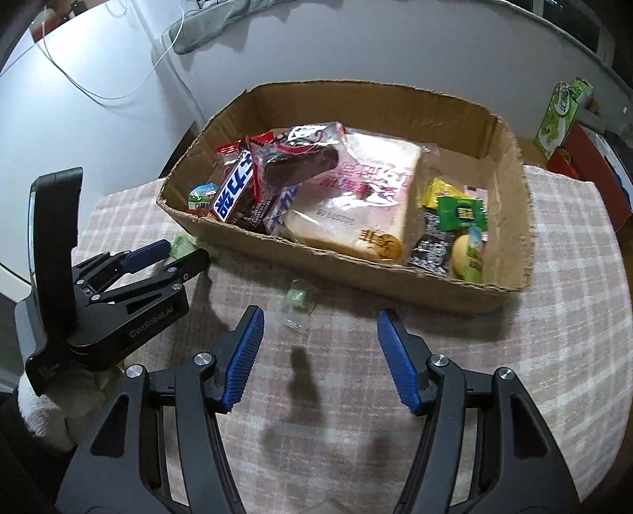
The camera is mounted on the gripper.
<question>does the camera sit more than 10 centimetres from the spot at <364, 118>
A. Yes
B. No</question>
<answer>A. Yes</answer>
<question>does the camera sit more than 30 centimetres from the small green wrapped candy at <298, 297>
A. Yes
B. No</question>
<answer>B. No</answer>
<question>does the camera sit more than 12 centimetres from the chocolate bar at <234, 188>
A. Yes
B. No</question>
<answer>A. Yes</answer>
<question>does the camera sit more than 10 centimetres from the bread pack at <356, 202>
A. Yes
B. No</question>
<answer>A. Yes</answer>
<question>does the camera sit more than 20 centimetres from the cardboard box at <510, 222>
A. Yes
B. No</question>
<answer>B. No</answer>
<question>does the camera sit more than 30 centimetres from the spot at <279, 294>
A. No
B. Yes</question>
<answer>A. No</answer>
